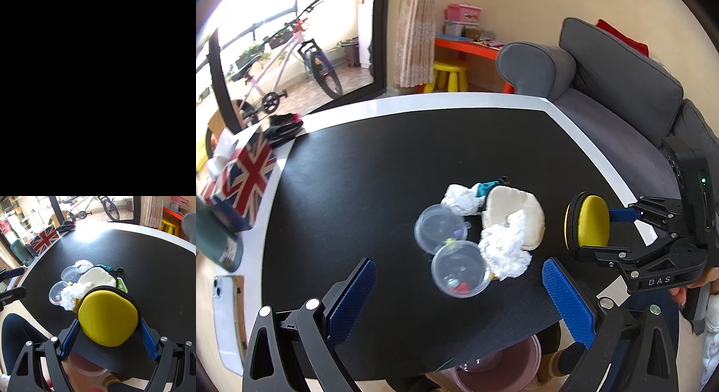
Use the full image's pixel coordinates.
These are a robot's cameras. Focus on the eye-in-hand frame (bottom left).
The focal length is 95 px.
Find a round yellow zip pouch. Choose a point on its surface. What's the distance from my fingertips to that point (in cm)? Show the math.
Where the fingertips would meet: pixel (108, 322), depth ~ 12.9 cm
Round yellow zip pouch: pixel (108, 316), depth ~ 9.9 cm
Ahead = object depth - fingertip depth = 9.9 - 12.9 = -3.0 cm
Right of the fingertips ~ -0.1 cm
Down from the fingertips ~ -1.5 cm
Distance = sqrt(ahead**2 + right**2 + down**2) = sqrt((-3.0)**2 + (-0.1)**2 + (-1.5)**2) = 3.4 cm
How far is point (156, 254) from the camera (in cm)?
24.7
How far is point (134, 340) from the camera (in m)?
0.158
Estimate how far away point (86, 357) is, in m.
0.152
